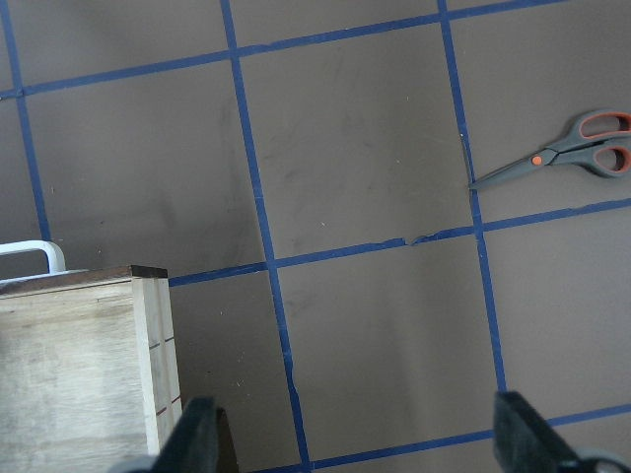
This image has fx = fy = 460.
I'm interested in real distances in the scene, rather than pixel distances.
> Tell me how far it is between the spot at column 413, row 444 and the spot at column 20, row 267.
Looks like 49.4 cm.
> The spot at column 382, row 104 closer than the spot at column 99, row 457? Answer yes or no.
no
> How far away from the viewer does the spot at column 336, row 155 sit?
51.2 cm from the camera.
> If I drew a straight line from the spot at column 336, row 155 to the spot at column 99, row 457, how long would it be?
My estimate is 37.4 cm.
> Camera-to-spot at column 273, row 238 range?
Around 51.7 cm.
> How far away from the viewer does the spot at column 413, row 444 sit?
53.3 cm, roughly.
